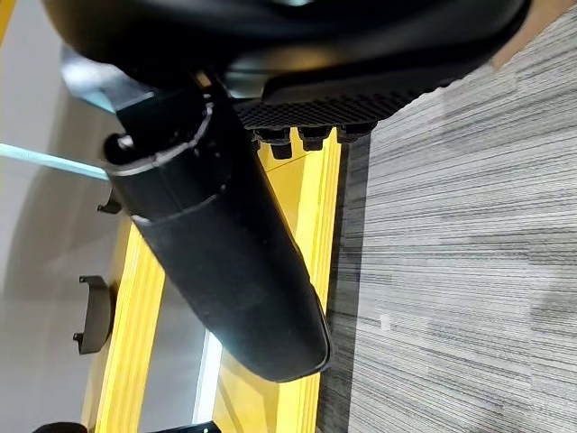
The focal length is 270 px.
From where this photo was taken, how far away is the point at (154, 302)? 46.6 cm
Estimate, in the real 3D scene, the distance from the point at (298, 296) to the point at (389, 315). 68.9 cm
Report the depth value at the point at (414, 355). 62.3 cm
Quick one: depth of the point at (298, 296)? 8.5 cm
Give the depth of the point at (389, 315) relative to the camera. 69.1 cm
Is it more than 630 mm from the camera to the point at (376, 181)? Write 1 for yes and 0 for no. 1
